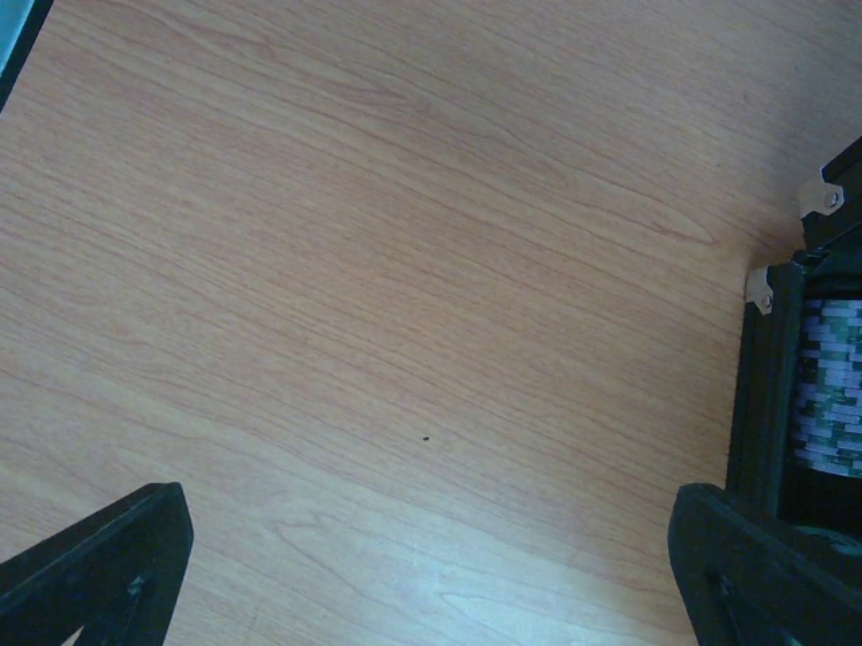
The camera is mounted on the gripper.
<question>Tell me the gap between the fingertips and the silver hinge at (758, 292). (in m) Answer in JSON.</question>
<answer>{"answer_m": 0.21}</answer>
